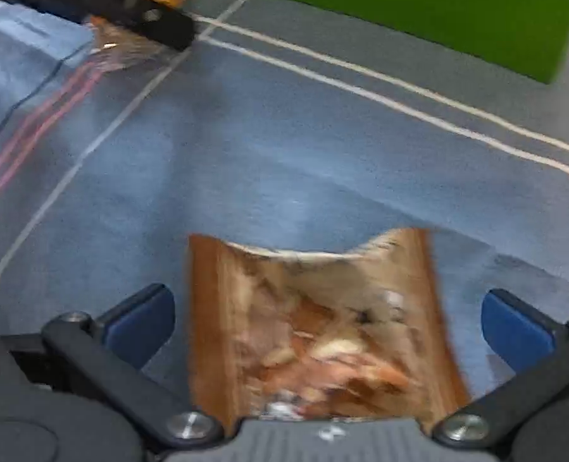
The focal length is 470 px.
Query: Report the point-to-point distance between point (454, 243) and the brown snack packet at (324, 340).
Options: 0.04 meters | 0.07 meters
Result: 0.07 meters
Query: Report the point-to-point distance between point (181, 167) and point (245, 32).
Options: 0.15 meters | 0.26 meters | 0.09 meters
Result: 0.09 meters
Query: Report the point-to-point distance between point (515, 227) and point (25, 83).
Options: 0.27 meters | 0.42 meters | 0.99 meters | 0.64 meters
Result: 0.27 meters
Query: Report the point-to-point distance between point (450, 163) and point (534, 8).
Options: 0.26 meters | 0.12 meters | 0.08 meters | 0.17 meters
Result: 0.08 meters
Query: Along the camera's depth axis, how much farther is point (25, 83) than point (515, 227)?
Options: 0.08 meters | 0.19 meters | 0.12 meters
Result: 0.08 meters
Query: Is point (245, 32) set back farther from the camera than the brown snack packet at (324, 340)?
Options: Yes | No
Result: Yes
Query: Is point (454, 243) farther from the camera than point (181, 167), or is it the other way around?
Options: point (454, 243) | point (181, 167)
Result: point (181, 167)
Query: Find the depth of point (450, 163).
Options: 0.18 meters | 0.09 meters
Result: 0.18 meters
